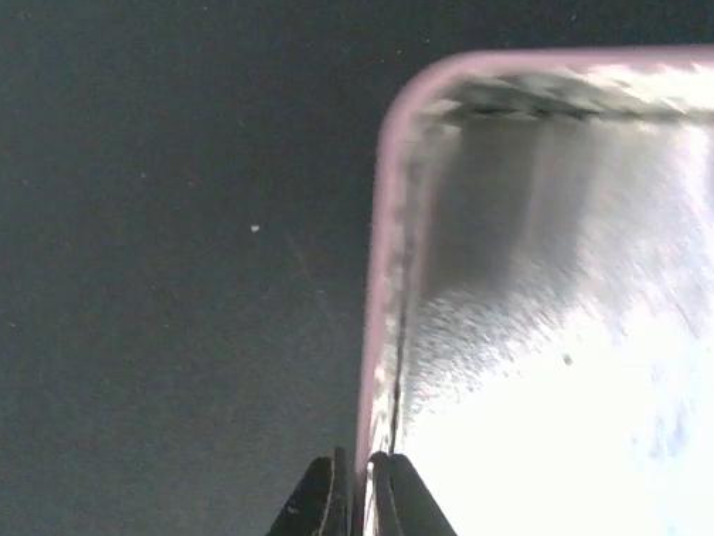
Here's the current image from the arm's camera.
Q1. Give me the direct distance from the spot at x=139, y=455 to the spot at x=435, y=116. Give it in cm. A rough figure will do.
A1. 12 cm

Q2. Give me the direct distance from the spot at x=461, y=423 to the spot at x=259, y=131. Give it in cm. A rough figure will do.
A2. 8 cm

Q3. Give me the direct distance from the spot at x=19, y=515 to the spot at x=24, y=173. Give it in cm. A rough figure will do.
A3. 10 cm

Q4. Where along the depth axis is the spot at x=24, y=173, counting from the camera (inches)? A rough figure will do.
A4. 6 in

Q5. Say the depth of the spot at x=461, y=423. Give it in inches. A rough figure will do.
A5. 5 in

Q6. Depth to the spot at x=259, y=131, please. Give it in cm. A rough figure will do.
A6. 13 cm

